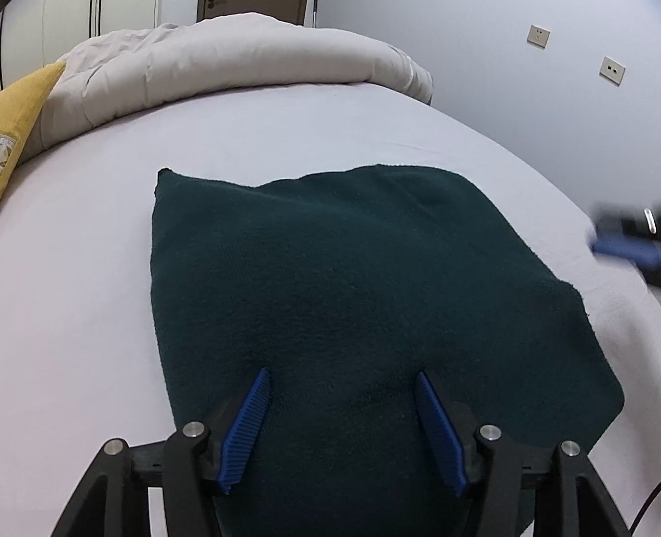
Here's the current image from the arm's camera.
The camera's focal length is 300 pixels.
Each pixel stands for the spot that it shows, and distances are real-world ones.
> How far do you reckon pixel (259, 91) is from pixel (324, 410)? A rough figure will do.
My estimate is 60cm.
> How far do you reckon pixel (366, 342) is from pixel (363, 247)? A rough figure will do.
My estimate is 5cm.
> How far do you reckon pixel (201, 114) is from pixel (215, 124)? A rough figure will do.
My estimate is 7cm.
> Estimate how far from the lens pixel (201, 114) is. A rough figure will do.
Looks like 42cm.
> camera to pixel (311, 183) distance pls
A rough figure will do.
The camera is 20cm from pixel (311, 183).
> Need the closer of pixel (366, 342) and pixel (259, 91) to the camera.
That would be pixel (366, 342).
